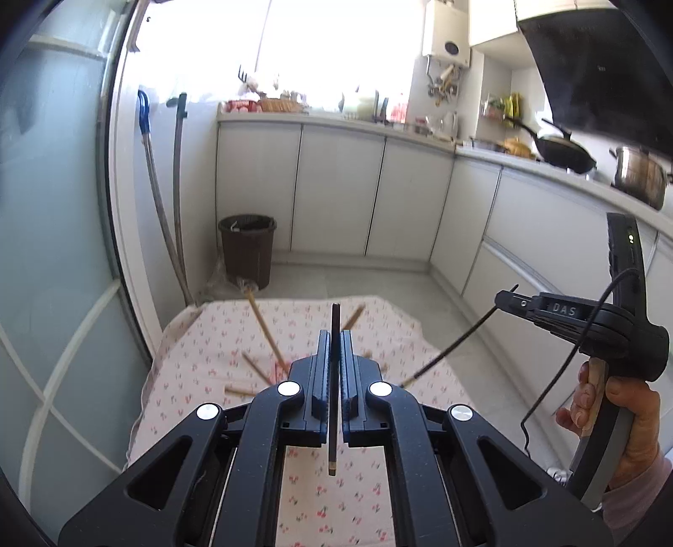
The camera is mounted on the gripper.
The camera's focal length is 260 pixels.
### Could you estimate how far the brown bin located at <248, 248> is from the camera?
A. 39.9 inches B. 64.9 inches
A

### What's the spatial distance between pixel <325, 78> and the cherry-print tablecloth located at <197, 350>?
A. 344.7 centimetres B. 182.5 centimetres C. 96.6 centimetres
B

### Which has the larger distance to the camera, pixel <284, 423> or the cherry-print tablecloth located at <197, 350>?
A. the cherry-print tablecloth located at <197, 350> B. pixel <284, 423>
A

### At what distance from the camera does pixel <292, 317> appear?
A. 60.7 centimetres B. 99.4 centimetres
A

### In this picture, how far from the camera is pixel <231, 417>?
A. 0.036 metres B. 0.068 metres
B

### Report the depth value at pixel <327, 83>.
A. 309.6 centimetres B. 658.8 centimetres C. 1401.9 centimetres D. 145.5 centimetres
D

